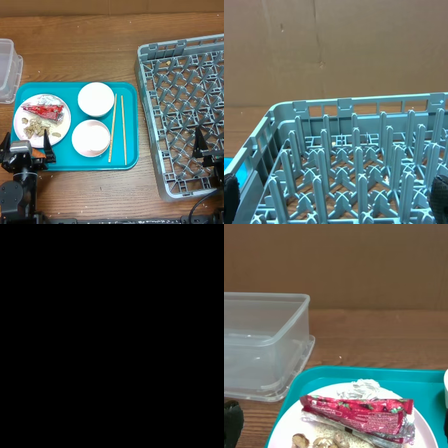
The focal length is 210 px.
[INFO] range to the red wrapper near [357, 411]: 241 millimetres
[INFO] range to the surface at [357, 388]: 283 millimetres
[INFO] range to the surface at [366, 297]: 600 millimetres
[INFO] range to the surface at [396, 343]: 448 millimetres
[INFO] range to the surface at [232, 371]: 316 millimetres
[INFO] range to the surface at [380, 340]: 461 millimetres
